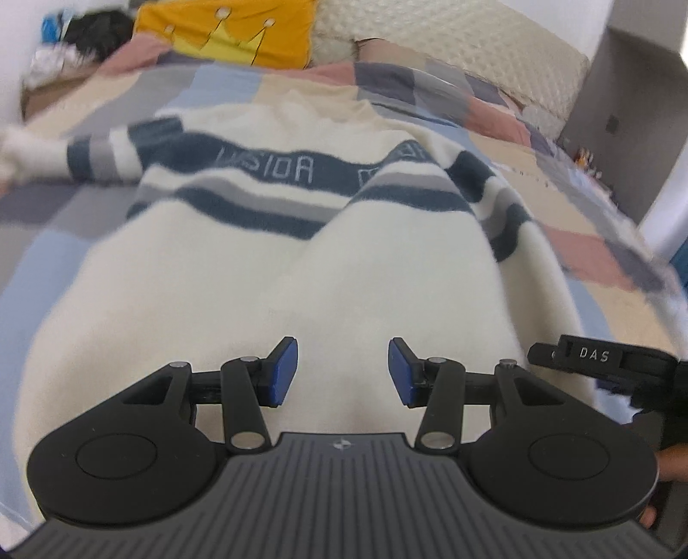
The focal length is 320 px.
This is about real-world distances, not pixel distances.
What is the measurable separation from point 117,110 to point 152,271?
0.504 metres

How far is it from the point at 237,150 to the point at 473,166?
1.021ft

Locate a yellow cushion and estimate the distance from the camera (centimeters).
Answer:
(227, 30), 75.3 centimeters

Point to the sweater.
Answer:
(241,275)

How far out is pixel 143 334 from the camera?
181 millimetres

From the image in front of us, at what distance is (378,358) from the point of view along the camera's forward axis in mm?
204

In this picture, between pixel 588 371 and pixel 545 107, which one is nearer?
pixel 588 371

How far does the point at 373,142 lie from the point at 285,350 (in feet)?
1.461

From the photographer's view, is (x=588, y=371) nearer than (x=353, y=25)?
Yes

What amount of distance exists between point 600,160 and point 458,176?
5.115 ft

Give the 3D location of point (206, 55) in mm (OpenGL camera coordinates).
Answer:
(-413, 646, -747)

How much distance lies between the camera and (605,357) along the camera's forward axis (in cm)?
15.7

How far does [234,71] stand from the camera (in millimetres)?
671

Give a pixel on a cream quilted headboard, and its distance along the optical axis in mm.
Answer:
[452,38], 922 mm

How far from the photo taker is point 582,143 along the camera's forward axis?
1190 mm

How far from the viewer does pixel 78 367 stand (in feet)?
0.469

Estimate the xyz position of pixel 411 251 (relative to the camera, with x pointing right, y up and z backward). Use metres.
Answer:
(0.056, 0.015, -0.265)

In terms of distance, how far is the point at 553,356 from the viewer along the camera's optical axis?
7.08 inches

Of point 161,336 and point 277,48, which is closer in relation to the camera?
point 161,336

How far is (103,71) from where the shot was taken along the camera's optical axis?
589 millimetres
